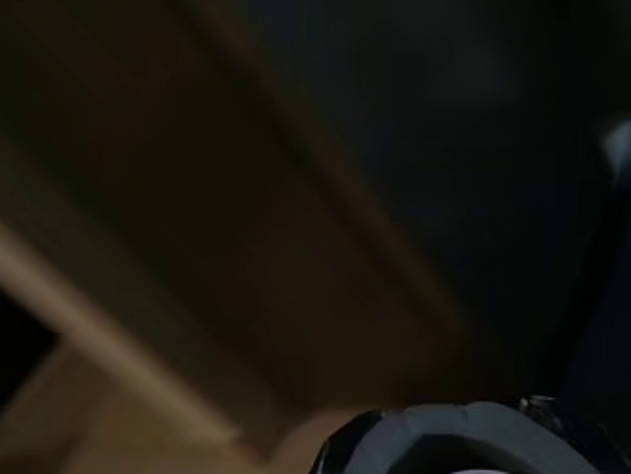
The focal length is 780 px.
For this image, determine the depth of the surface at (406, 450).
Estimated at 7.0 cm.

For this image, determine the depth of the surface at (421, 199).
Estimated at 95.2 cm.

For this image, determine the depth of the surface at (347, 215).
Estimated at 92.4 cm.

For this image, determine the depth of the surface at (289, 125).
Estimated at 87.1 cm.

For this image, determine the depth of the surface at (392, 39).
Estimated at 95.4 cm.

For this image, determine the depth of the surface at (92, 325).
Estimated at 130.5 cm.

